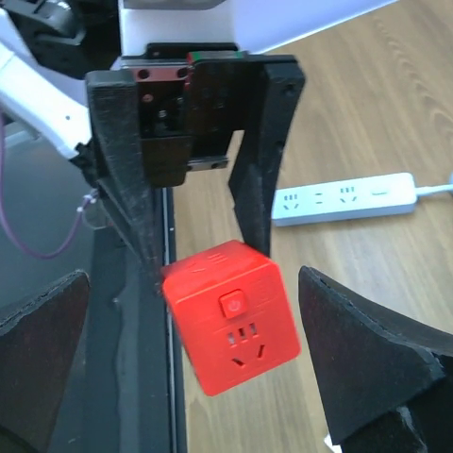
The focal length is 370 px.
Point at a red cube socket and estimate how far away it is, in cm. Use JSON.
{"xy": [224, 292], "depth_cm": 18.9}
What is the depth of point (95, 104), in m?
0.171
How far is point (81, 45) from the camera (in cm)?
26.0
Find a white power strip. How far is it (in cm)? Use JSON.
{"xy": [389, 193], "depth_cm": 43.9}
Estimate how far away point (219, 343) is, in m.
0.193
